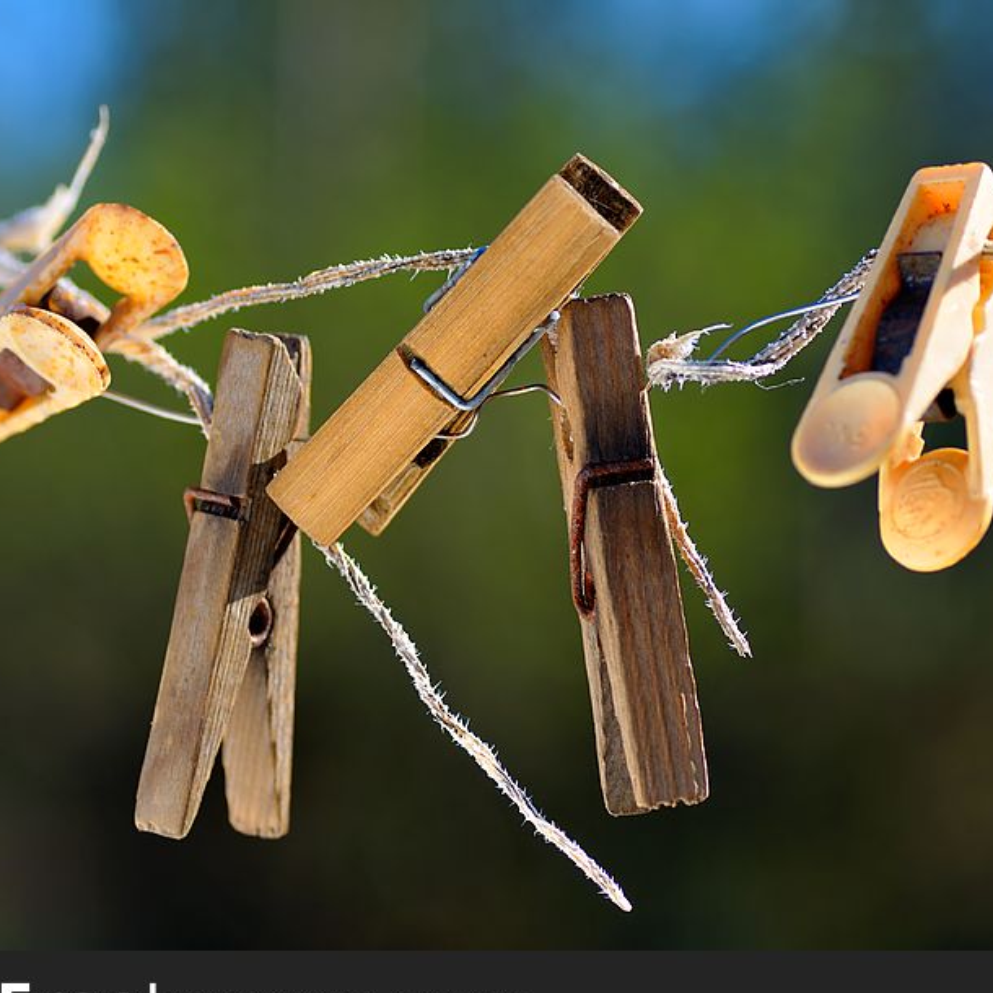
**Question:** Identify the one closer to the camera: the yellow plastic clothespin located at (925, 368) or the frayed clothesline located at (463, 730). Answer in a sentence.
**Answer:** It's the yellow plastic clothespin.

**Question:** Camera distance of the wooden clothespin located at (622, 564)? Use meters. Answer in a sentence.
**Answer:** That's 0.282 m.

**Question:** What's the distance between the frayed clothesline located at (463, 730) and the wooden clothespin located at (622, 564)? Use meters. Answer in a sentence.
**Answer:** I'd say 0.047 m.

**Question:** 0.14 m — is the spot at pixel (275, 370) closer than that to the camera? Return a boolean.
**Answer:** false

